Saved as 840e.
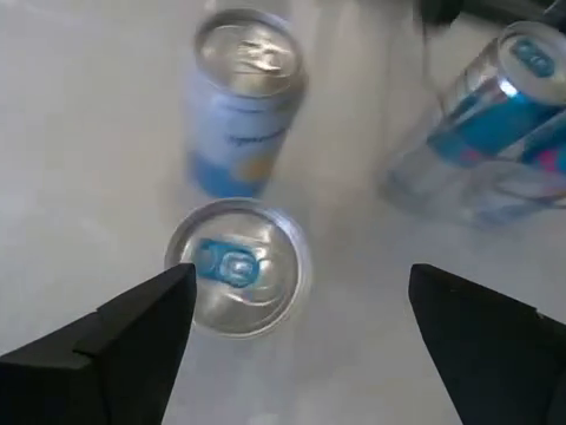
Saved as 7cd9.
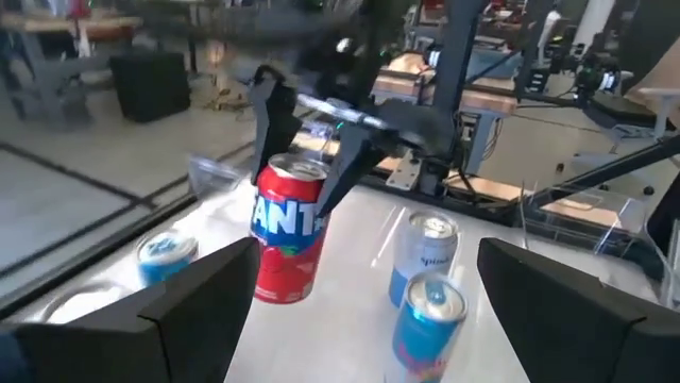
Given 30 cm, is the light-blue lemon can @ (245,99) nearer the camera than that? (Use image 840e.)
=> yes
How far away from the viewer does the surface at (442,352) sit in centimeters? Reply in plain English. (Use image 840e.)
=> The surface at (442,352) sits 9.1 cm from the camera.
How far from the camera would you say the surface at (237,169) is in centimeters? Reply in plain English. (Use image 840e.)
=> The surface at (237,169) lies at roughly 22.7 cm from the camera.
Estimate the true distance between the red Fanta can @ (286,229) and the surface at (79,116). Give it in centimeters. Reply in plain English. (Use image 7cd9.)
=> distance from the red Fanta can @ (286,229) to the surface at (79,116) is roughly 402.2 cm
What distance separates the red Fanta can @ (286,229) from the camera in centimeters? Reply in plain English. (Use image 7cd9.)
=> From the lens, the red Fanta can @ (286,229) is about 25.5 cm away.
